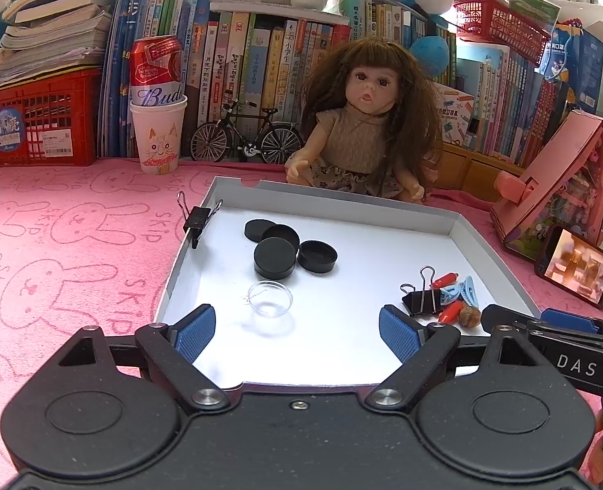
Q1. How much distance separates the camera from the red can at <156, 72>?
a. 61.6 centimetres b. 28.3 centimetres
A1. b.

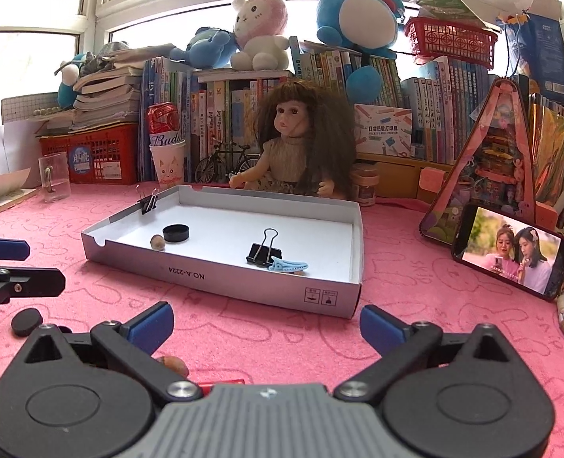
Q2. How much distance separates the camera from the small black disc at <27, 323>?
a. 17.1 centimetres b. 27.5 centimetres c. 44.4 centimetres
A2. a.

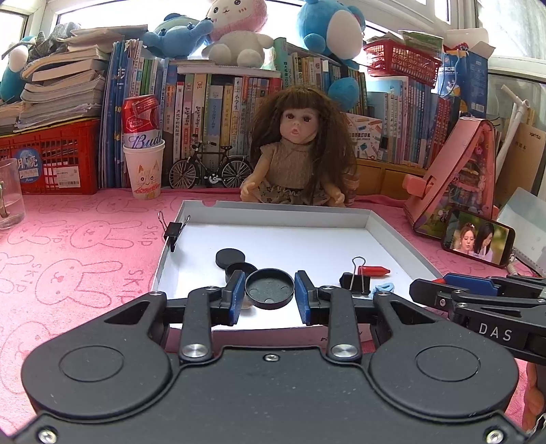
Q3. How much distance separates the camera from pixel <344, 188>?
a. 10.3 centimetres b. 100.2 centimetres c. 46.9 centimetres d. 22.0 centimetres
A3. c.

